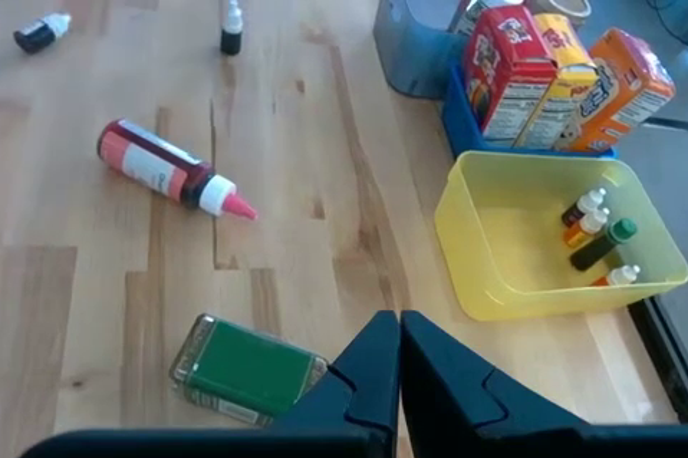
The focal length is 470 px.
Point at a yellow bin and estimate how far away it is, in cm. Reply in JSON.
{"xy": [481, 280], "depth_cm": 33.6}
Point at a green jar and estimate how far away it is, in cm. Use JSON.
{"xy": [244, 372], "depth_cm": 26.1}
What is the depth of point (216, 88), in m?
0.418
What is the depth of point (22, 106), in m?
0.354
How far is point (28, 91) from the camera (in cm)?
36.2
